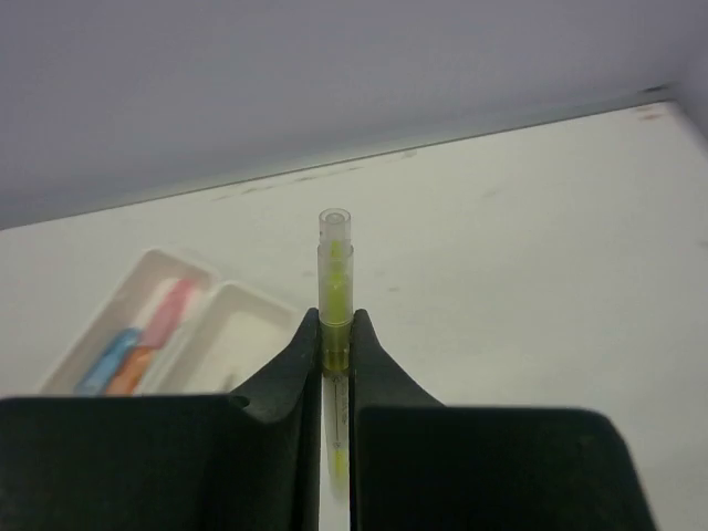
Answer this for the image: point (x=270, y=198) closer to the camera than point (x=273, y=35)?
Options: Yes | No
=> No
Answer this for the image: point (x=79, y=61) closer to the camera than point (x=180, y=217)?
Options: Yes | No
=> Yes
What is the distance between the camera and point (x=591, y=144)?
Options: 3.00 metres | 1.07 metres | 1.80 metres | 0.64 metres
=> 0.64 metres
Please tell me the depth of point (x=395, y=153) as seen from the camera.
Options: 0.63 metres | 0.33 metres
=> 0.63 metres
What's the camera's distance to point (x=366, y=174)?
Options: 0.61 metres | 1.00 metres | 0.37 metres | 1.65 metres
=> 0.61 metres
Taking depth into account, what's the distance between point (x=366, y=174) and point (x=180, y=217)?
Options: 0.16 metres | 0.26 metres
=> 0.26 metres
